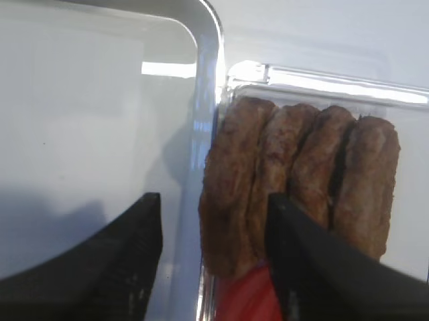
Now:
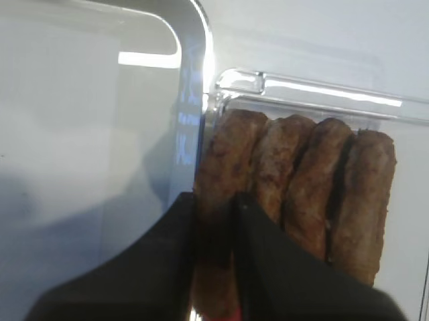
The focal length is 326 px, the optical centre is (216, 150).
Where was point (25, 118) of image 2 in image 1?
[62, 111]
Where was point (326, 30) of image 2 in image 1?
[331, 28]
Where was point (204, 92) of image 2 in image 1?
[217, 86]
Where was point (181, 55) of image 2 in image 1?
[197, 54]
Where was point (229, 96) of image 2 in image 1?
[239, 85]
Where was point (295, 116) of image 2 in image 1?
[301, 104]
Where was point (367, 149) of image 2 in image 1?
[366, 132]
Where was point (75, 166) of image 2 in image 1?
[104, 153]
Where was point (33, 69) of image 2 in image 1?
[69, 68]
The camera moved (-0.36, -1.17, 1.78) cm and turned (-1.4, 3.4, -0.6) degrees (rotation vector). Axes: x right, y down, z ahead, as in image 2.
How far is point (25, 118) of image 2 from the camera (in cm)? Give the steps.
Same point in image 1: (62, 111)
Lens distortion: small
Corrected for the turn = (62, 111) rotated by (1.4, -3.4, 0.6) degrees = (38, 100)
Disparity in y = 100 − 118 = -18 px
Pixels from centre = 100 − 150 = -50 px
Depth = (focal length × move down − pixels from centre × move ahead) ÷ disparity = (326 × (-1.17) − (-50) × 1.78) ÷ (-18) = (-381.42 − (-89)) ÷ (-18) = -292.42 ÷ (-18) = 16.2 cm
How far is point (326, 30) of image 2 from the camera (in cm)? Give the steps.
Same point in image 1: (331, 28)
Lens distortion: small
Corrected for the turn = (331, 28) rotated by (1.4, -3.4, 0.6) degrees = (312, 22)
Disparity in x = 312 − 326 = -14 px
Pixels from centre = 312 − 216 = 96 px
Depth = (focal length × move right − pixels from centre × move ahead) ÷ disparity = (326 × (-0.36) − 96 × 1.78) ÷ (-14) = (-117.36 − 170.88) ÷ (-14) = -288.24 ÷ (-14) = 20.6 cm
